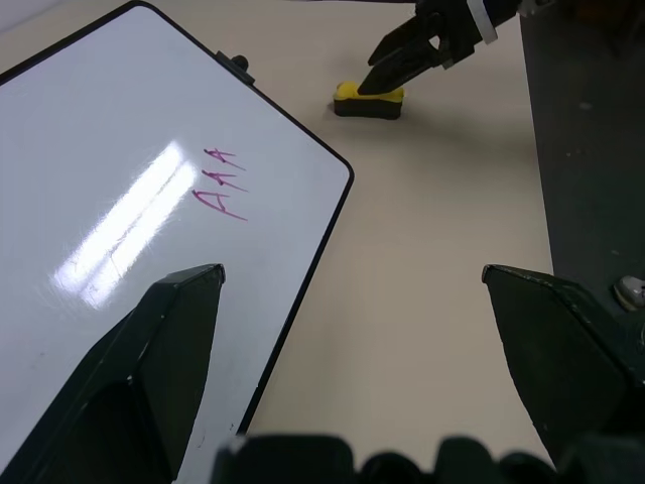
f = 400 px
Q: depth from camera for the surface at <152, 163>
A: 22.5cm
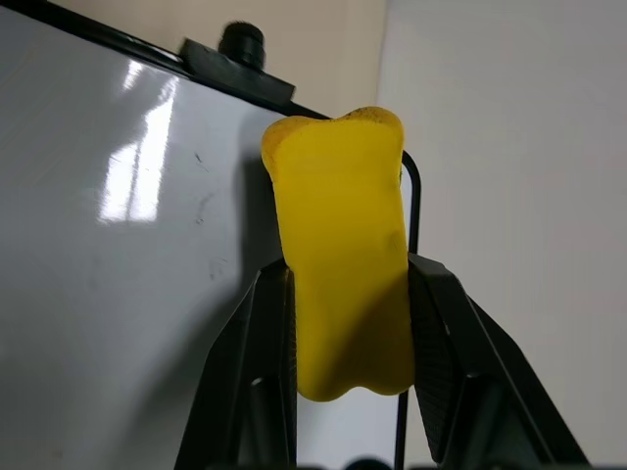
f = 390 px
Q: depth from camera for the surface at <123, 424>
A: 8.4cm
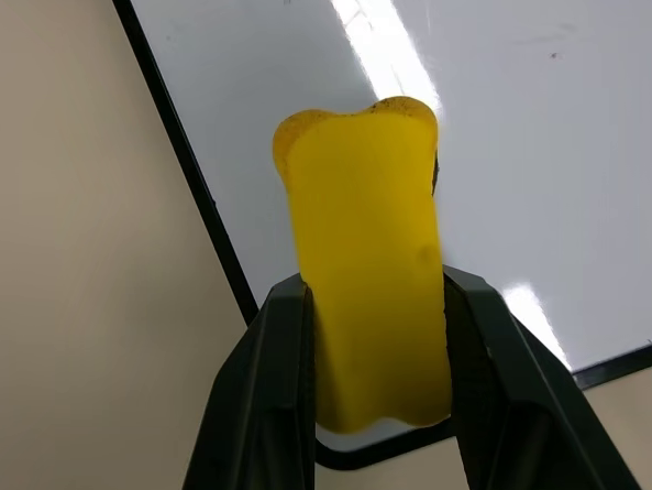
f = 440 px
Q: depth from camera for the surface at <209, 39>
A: 11.5cm
